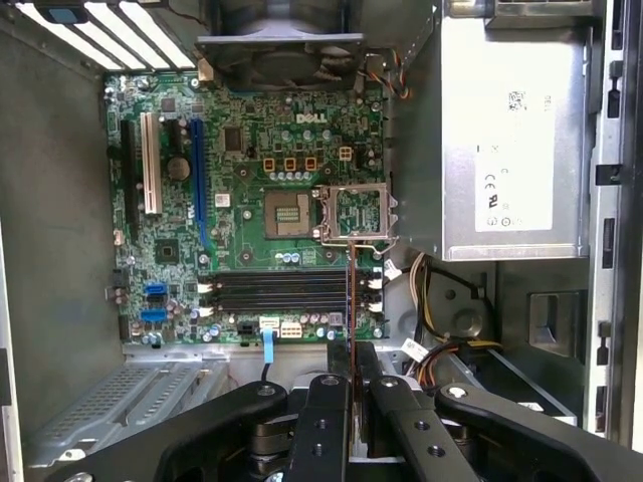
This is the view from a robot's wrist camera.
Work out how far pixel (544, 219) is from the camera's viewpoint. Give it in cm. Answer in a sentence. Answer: The estimated depth of pixel (544, 219) from the camera is 21.6 cm.
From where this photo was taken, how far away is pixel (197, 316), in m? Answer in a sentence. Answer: The depth of pixel (197, 316) is 0.362 m.
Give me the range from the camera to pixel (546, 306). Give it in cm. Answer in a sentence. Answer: The camera sees pixel (546, 306) at a depth of 22.4 cm.
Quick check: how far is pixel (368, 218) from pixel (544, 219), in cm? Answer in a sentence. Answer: From pixel (368, 218) to pixel (544, 219) it is 16.1 cm.
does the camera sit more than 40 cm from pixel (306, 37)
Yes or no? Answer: No
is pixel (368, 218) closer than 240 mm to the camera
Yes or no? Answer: No
